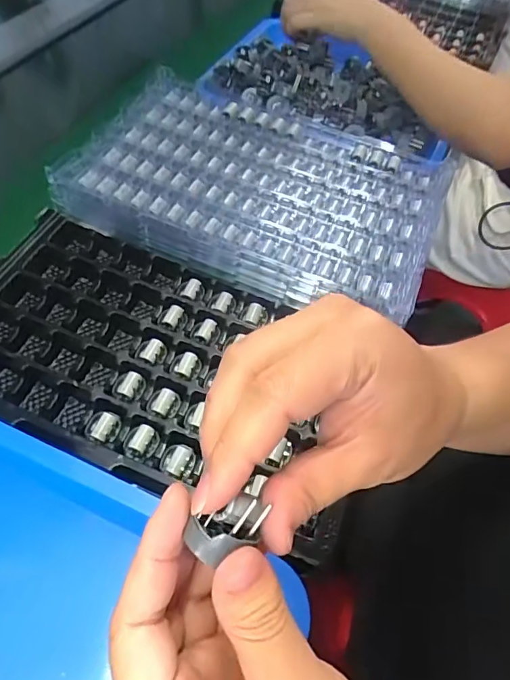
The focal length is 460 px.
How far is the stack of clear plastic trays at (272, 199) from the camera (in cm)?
48.8
